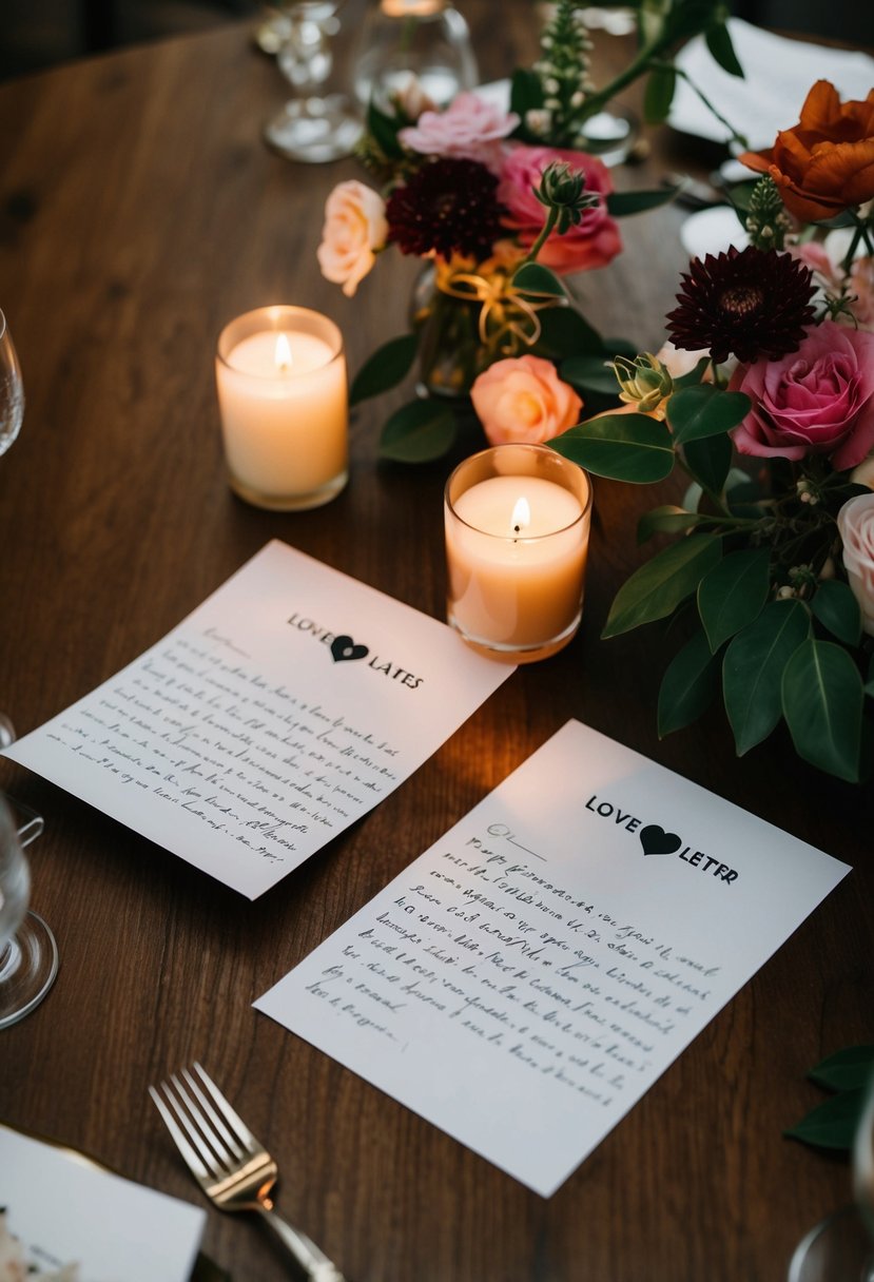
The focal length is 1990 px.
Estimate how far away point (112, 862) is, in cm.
88.3
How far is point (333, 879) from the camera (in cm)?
87.6
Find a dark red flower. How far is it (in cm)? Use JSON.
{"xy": [743, 306], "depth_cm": 87.4}
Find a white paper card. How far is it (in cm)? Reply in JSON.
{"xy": [552, 953], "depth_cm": 84.7}
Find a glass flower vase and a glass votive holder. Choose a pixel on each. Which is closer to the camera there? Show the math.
Glass flower vase: at (469, 325), depth ≈ 106.8 cm
Glass votive holder: at (516, 550), depth ≈ 92.8 cm
Depths: 92.8 < 106.8
Closer to the camera: glass votive holder
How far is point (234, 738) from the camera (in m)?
0.938
